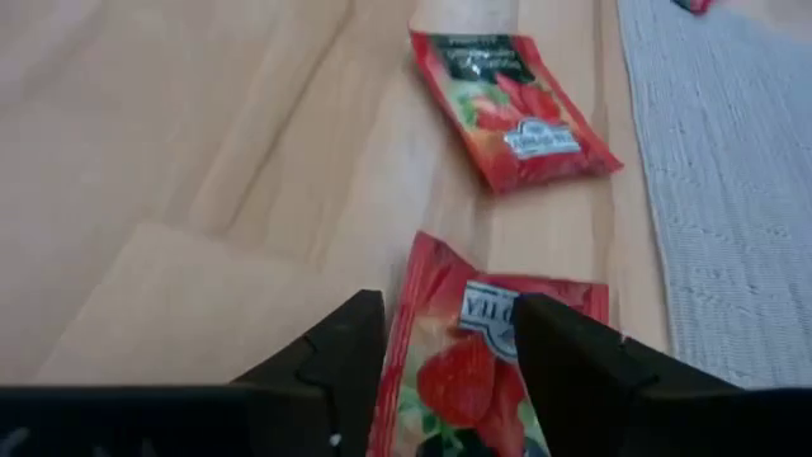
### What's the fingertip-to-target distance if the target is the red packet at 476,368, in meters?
0.019 m.

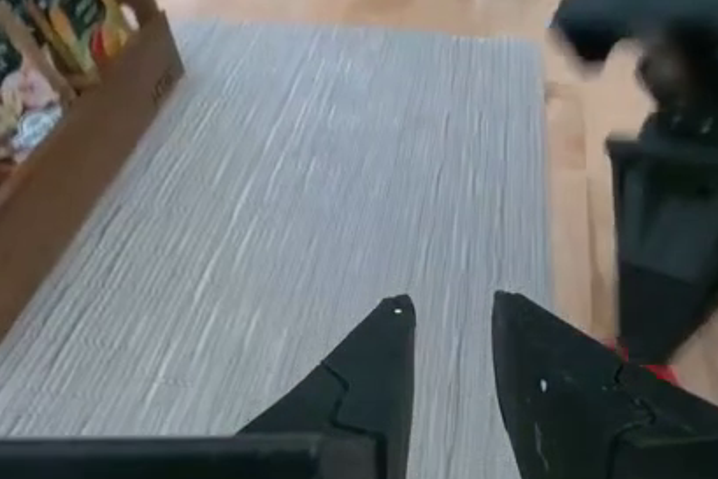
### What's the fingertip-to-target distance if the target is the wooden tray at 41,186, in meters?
0.251 m.

